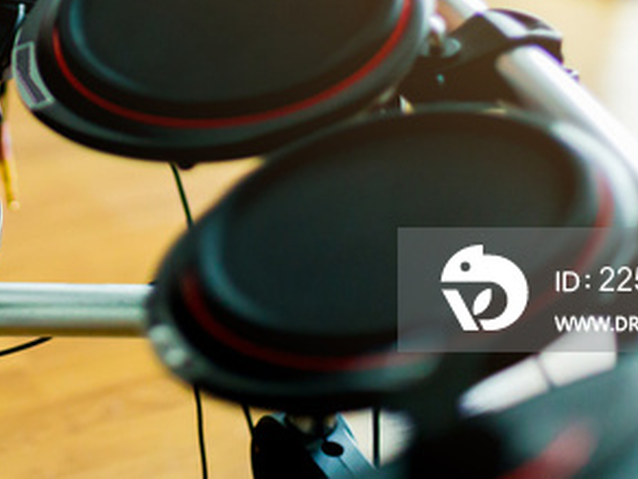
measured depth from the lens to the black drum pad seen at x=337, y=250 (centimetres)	115.9
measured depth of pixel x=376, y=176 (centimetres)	121.1
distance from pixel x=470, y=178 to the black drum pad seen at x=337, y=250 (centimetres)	9.2
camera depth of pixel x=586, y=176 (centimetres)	114.7
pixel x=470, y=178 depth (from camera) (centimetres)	119.9
